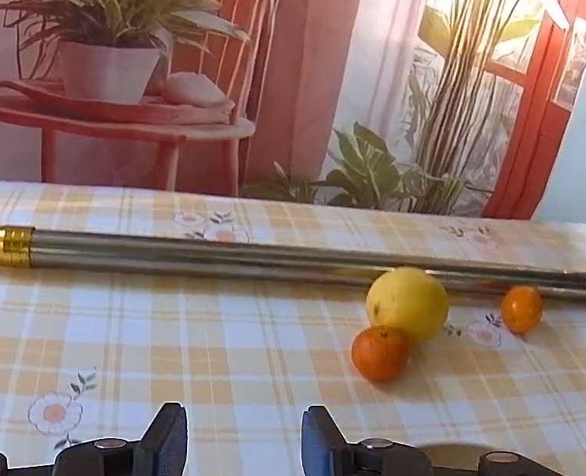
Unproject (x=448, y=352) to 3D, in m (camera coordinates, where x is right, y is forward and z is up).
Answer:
(0.117, 0.415, -0.084)

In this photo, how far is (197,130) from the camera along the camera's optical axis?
2.723 ft

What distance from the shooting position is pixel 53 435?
0.924 feet

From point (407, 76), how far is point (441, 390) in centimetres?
56.1

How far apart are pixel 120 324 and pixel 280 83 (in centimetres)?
53.2

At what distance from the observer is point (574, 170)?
108.2cm

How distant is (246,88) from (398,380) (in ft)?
1.801

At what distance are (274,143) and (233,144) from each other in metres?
0.060

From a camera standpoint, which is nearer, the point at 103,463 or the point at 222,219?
the point at 103,463

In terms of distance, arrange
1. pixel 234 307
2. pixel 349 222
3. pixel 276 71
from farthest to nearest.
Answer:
pixel 276 71 → pixel 349 222 → pixel 234 307

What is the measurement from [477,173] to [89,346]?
72.4cm

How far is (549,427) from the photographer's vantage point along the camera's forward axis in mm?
366

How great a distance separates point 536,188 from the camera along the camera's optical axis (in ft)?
3.046

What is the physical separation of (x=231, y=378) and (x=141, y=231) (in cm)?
18.0

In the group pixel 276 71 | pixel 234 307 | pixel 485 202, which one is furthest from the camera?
pixel 485 202

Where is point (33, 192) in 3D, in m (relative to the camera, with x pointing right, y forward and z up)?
(-0.242, 0.505, 0.046)

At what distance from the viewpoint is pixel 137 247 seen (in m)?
0.413

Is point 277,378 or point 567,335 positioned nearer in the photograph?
point 277,378

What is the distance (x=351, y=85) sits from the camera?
2.701 feet

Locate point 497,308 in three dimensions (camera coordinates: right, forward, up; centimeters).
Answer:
(17.9, 47.9, -5.9)

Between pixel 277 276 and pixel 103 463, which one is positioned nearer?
pixel 103 463

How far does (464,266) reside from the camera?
47.5 cm

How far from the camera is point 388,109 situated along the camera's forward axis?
0.847m
